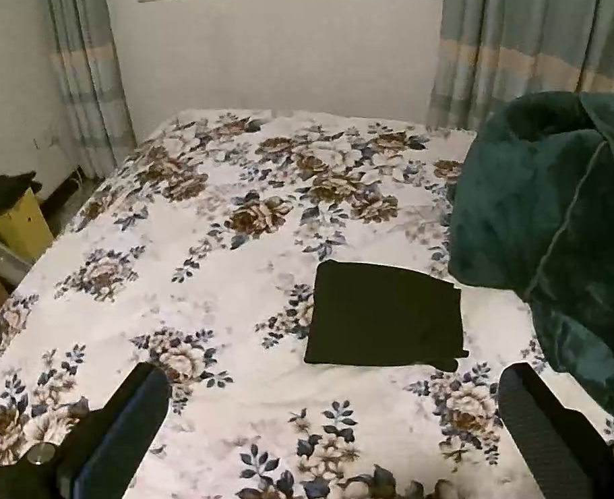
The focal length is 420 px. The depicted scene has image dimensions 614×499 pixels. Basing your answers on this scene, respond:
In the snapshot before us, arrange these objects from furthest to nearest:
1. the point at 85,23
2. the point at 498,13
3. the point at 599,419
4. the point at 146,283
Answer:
1. the point at 85,23
2. the point at 498,13
3. the point at 146,283
4. the point at 599,419

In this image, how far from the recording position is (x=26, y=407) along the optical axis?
0.668m

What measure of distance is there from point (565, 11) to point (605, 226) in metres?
0.950

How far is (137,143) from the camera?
6.719 feet

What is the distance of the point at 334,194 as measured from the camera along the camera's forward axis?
1.135m

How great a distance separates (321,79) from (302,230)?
0.924 metres

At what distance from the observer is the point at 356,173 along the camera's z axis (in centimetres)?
119.8

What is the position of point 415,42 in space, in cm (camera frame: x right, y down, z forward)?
(42.7, -83.2, 147.4)

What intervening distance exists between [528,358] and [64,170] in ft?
7.629

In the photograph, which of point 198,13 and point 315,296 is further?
point 198,13

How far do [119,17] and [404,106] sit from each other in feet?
4.654

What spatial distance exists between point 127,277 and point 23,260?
0.925 meters

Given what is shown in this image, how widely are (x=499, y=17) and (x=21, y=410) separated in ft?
6.052

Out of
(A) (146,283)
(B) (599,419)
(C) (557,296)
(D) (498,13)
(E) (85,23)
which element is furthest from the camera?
(E) (85,23)

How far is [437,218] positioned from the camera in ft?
3.429

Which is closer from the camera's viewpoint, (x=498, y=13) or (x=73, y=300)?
(x=73, y=300)

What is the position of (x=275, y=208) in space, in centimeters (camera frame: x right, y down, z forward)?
(-8.5, -11.0, 110.4)

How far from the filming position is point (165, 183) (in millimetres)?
1217

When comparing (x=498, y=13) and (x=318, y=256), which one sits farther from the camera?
(x=498, y=13)

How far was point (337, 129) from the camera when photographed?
1.386m

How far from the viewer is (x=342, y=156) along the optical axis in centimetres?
126.6

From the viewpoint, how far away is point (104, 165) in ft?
6.627

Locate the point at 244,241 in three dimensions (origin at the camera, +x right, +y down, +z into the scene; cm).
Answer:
(-15.3, -1.9, 101.7)
